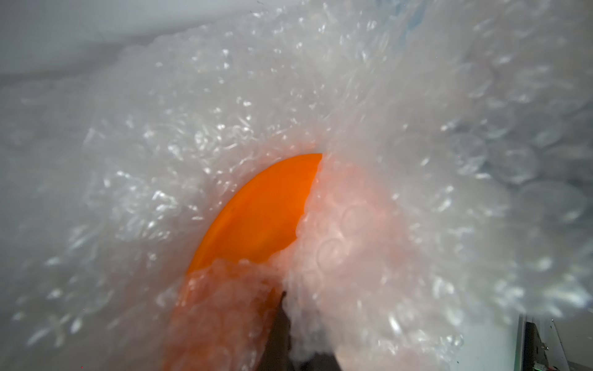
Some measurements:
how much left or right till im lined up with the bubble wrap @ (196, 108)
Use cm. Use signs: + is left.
4.0
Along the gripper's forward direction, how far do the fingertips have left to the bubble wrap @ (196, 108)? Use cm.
2.6
